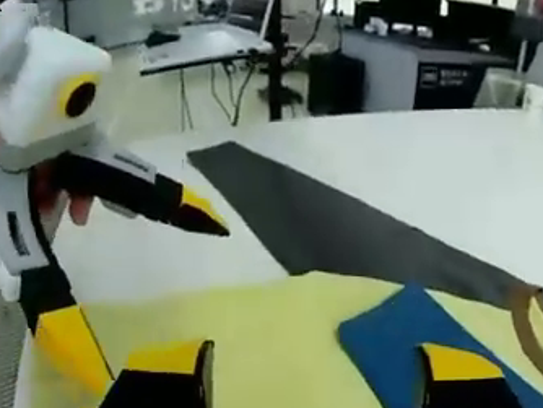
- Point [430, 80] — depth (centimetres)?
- 195.5 centimetres
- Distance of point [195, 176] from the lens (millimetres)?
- 461 millimetres
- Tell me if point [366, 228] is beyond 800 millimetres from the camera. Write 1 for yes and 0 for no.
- 0
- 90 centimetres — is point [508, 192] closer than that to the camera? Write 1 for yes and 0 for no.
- 1
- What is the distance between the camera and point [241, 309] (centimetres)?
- 27.0 centimetres
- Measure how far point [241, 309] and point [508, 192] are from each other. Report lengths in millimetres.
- 390 millimetres
